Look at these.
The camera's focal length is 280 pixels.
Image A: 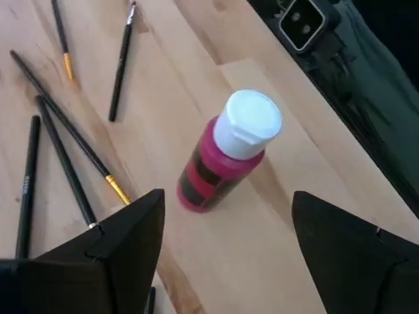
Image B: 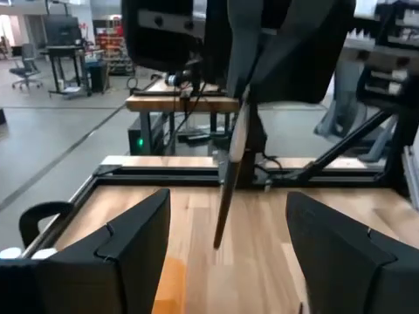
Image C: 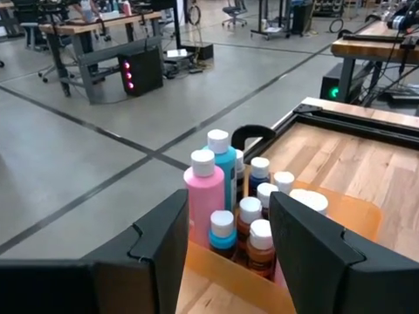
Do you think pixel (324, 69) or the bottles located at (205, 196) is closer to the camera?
The bottles located at (205, 196) is closer to the camera.

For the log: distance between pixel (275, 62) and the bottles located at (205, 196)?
roughly 4023 mm

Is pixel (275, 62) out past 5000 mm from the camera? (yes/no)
No

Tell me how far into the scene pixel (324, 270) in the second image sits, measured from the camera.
It's about 79 mm away.

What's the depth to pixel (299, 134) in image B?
About 3291 mm.

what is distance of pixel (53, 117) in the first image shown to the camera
Estimated at 202 mm.

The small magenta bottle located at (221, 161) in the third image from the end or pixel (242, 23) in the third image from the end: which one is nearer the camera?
The small magenta bottle located at (221, 161) in the third image from the end is nearer the lens.

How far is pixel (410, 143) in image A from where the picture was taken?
639 mm or so.

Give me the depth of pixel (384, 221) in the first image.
I'd say 248 mm.

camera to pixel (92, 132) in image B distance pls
Roughly 3422 mm from the viewpoint.

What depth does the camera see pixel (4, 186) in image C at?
The depth is 1987 mm.

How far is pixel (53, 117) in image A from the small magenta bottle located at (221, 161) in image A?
About 137 mm apart.

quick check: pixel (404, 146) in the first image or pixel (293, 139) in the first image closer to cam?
Should be pixel (293, 139) in the first image.

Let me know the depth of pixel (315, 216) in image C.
Maybe 83 mm.

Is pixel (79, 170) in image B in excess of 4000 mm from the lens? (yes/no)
No

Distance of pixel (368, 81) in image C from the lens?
2178 mm from the camera.

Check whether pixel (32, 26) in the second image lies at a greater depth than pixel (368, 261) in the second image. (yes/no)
Yes

